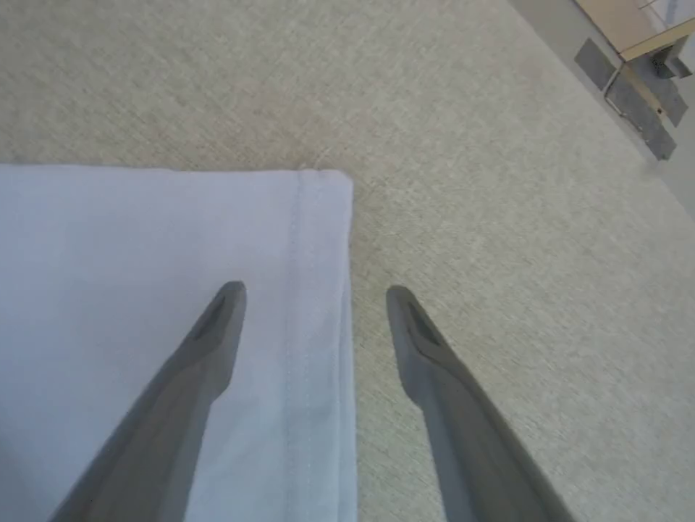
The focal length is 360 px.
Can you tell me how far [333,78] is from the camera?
0.153 meters

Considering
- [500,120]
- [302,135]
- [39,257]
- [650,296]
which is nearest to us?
[39,257]

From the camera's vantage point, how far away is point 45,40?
0.393ft

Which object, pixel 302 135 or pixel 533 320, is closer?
pixel 302 135

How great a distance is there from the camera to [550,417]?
179 millimetres

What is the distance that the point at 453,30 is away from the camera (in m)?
0.169

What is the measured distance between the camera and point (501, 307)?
172 millimetres

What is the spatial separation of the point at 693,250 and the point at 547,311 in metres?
0.096

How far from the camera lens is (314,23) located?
15.0 cm

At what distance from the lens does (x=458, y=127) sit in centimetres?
16.9

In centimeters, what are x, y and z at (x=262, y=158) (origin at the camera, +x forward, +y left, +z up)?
(14.3, 3.4, 4.2)

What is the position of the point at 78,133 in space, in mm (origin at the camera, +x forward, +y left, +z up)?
(123, 102, 49)

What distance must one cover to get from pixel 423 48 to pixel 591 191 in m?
0.106

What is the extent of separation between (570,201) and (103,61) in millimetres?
215

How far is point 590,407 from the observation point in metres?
0.188

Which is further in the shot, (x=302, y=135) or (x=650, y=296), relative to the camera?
(x=650, y=296)

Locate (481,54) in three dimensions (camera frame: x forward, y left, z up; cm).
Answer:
(17.2, -6.2, 9.5)

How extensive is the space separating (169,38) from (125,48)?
1.8cm

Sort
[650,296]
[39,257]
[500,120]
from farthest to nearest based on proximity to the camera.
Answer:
1. [650,296]
2. [500,120]
3. [39,257]

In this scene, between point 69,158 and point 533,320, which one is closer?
point 69,158

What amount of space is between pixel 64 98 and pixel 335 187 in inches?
4.34

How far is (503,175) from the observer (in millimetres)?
176
